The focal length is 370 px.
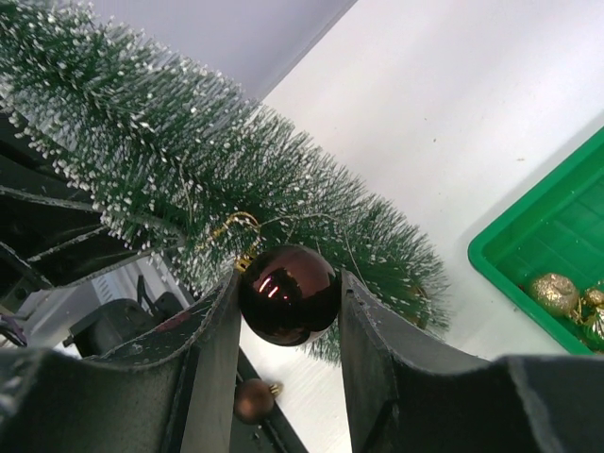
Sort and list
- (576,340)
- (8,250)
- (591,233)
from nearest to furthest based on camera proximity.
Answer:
(8,250), (576,340), (591,233)

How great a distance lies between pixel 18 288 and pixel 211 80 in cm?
14.9

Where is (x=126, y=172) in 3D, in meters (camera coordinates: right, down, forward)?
(-0.072, -0.024, 0.152)

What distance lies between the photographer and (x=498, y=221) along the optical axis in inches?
12.96

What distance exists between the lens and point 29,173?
0.17m

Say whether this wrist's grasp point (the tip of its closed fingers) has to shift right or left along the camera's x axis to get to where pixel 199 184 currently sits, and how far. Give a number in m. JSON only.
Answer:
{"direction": "left", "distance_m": 0.041}

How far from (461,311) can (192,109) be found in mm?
331

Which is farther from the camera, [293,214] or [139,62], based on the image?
[293,214]

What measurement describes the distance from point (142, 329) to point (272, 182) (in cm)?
29.0

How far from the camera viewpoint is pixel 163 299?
1.760 ft

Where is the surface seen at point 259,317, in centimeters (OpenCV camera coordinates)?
(-1.5, 3.1, 12.9)

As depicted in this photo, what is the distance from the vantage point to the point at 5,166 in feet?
0.53

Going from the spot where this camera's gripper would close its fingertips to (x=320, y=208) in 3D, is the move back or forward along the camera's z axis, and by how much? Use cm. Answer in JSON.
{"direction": "forward", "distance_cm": 3.6}

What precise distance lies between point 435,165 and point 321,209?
29.9cm

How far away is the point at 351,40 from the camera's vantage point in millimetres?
564

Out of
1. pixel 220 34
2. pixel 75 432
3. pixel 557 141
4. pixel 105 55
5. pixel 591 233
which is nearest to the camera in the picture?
pixel 75 432

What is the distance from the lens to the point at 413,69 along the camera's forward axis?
49.7 centimetres

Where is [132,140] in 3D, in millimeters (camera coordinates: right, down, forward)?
(-67, -35, 145)

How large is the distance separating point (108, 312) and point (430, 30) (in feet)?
1.78

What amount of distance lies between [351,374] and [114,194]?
4.70 inches

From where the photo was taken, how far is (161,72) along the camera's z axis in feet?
0.45

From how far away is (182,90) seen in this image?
0.14 m

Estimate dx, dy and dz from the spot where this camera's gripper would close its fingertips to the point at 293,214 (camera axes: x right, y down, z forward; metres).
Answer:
(0.000, -0.027, 0.031)

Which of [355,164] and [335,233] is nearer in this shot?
[335,233]

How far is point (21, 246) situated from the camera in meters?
0.18

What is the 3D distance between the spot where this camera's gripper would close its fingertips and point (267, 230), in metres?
0.04

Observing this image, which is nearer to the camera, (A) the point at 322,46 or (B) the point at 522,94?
(B) the point at 522,94
